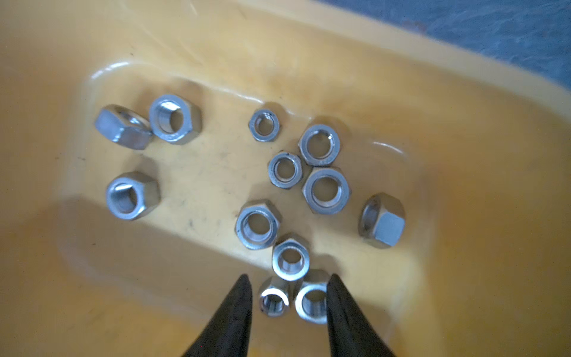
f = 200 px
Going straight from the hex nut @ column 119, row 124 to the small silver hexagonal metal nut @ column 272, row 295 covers 4.7 inches.
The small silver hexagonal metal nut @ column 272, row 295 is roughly 0.7 inches across.
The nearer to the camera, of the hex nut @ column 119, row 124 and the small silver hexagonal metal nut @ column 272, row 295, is the hex nut.
